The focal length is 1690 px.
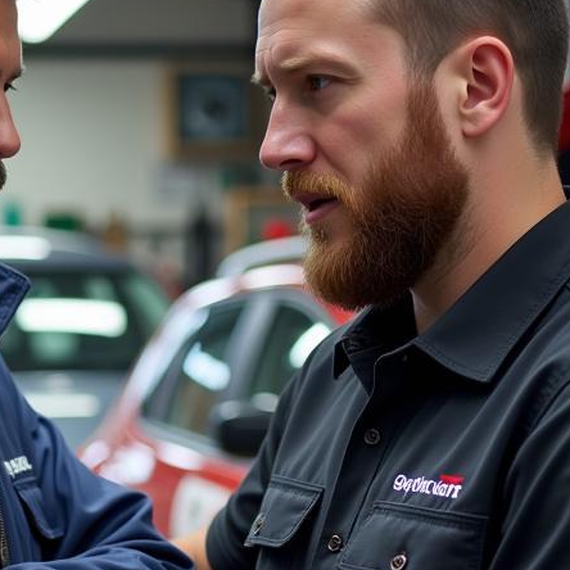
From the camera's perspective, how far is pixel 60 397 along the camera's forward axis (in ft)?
23.8

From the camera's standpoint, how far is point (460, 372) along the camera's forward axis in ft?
5.38

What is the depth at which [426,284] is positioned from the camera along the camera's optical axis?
1780 mm

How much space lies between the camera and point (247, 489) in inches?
82.9

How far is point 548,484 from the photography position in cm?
145

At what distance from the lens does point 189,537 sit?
2238 millimetres

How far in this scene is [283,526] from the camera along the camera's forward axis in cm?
184

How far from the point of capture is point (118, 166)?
17.9 m

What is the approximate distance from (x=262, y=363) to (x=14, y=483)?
113 inches

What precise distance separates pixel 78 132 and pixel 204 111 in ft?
4.49

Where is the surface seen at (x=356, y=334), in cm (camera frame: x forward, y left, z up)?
(189, -8, -6)

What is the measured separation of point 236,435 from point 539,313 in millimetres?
2339

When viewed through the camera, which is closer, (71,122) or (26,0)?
(26,0)

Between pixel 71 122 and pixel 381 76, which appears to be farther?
pixel 71 122

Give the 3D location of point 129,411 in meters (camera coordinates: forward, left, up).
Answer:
(5.28, 0.49, -0.40)

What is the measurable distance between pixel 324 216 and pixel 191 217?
611 inches

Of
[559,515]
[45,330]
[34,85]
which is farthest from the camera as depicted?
[34,85]

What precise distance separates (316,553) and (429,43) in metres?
0.53

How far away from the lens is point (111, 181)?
58.7ft

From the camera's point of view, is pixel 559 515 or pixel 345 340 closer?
pixel 559 515

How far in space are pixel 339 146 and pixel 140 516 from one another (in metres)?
0.55

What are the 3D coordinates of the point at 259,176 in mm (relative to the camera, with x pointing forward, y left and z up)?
(17851, 266, 1128)

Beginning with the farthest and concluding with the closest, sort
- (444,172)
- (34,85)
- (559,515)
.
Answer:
(34,85) > (444,172) > (559,515)
